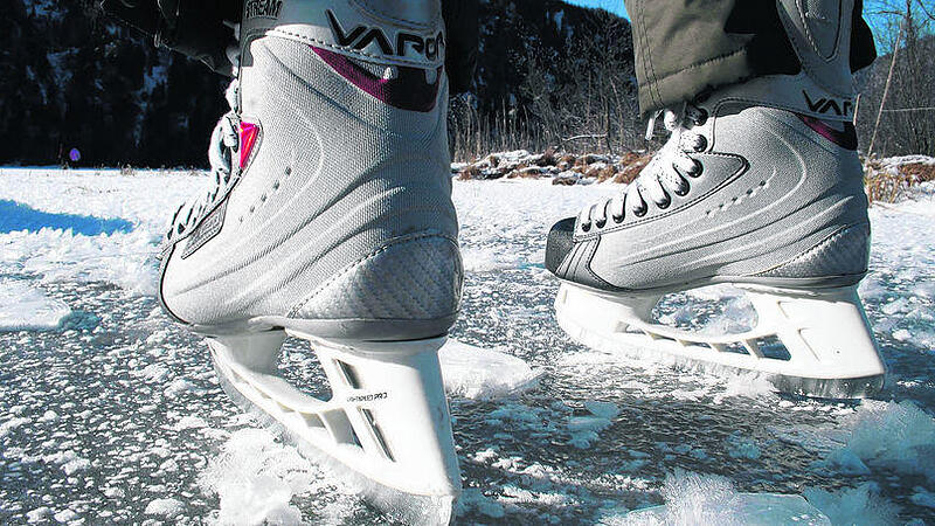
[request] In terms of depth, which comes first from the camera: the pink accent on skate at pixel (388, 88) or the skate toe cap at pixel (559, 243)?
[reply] The pink accent on skate.
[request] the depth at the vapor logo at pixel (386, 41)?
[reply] 497 mm.
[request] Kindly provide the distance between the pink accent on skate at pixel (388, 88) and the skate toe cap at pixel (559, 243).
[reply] 339 mm.
